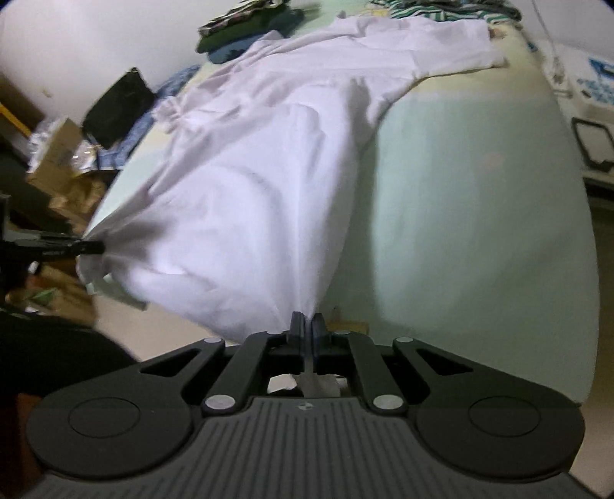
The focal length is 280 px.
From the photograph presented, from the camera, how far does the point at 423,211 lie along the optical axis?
0.662 feet

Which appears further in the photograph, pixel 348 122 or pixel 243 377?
pixel 348 122

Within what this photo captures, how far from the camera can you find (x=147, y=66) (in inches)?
35.39

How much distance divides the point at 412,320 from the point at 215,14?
1003mm

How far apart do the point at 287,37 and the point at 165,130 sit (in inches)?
13.47

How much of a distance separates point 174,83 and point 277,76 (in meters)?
0.65

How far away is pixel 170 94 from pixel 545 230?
3.180 feet

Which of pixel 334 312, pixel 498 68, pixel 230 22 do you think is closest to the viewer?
pixel 334 312

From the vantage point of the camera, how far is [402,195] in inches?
8.47

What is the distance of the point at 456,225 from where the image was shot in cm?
18.6

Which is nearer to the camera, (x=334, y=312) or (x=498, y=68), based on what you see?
(x=334, y=312)

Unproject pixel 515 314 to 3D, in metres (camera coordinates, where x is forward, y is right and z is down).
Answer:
(0.142, 0.134, 0.040)

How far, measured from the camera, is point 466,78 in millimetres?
244

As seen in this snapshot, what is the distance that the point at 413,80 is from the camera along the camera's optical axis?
0.27 metres

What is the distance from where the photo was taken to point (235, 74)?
0.46m

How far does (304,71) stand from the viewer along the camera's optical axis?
352 mm

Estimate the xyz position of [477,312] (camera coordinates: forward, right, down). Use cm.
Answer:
(15.5, 10.9, 3.9)

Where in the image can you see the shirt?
[250,172]
